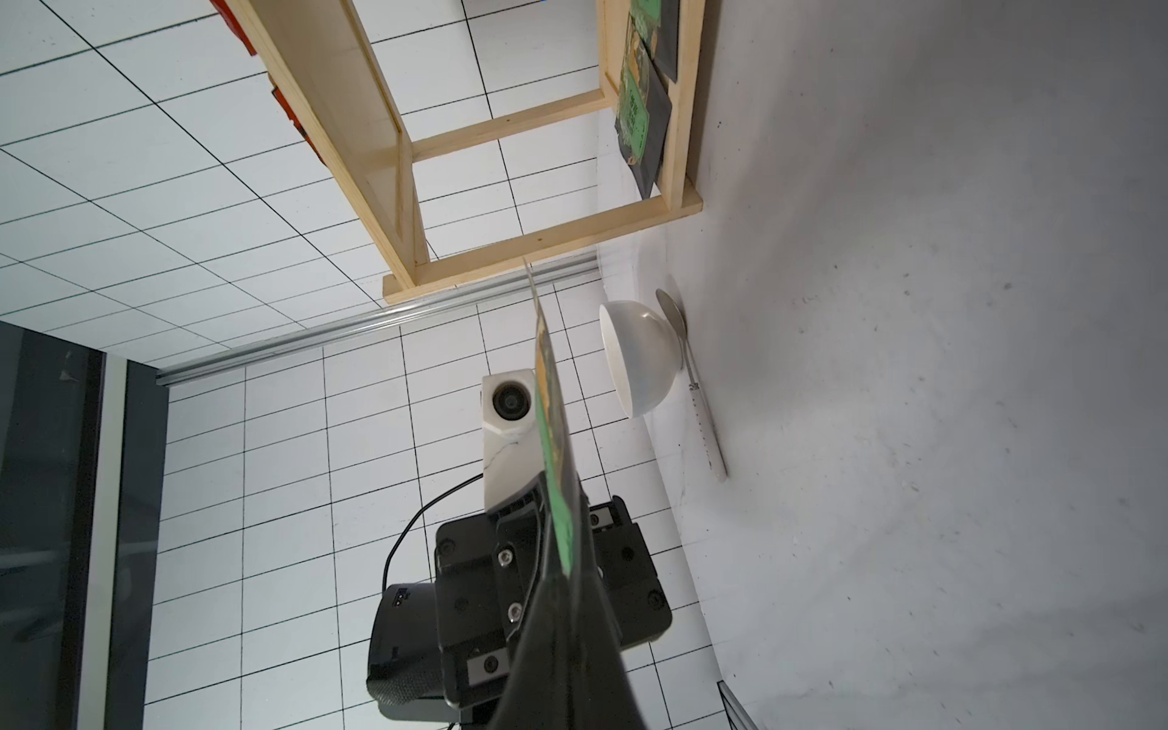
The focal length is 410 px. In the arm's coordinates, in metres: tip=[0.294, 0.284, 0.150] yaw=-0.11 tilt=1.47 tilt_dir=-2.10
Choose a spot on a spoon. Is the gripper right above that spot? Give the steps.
Spoon: at (699, 403)
Where the gripper would land: (1140, 459)
Error right in the image ≈ 0.019 m, ignoring height (the point only appears left of the landing spot because of the viewpoint)
Error up in the image ≈ -0.294 m, ignoring height (the point only appears above the landing spot because of the viewpoint)
Image right, in the arm's axes = (cos(yaw), sin(yaw)) = (cos(-0.11), sin(-0.11)) = (0.994, -0.110)
Image up, in the arm's axes = (-sin(yaw), cos(yaw)) = (0.110, 0.994)
Move = error right * image right + error up * image up = 0.019 * (0.994, -0.110) + (-0.294) * (0.110, 0.994) = (-0.013, -0.294) m
Goal = tip + move = (0.294, 0.284) + (-0.013, -0.294) = (0.281, -0.010) m
Distance to move = sqrt((-0.013)^2 + (-0.294)^2) = 0.294 m
Lined up (within 0.02 m)? 0.294 >= 0.02, so no
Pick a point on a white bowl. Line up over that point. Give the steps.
White bowl: at (639, 360)
Where the gripper would land: (1140, 459)
Error right in the image ≈ -0.031 m
Error up in the image ≈ -0.296 m, ignoring height (the point only appears above the landing spot because of the viewpoint)
Image right, in the arm's axes = (cos(yaw), sin(yaw)) = (cos(-0.11), sin(-0.11)) = (0.994, -0.110)
Image up, in the arm's axes = (-sin(yaw), cos(yaw)) = (0.110, 0.994)
Move = error right * image right + error up * image up = -0.031 * (0.994, -0.110) + (-0.296) * (0.110, 0.994) = (-0.063, -0.291) m
Goal = tip + move = (0.294, 0.284) + (-0.063, -0.291) = (0.231, -0.007) m
Distance to move = sqrt((-0.063)^2 + (-0.291)^2) = 0.298 m
Lined up before moving (within 0.02 m)? 0.298 >= 0.02, so no
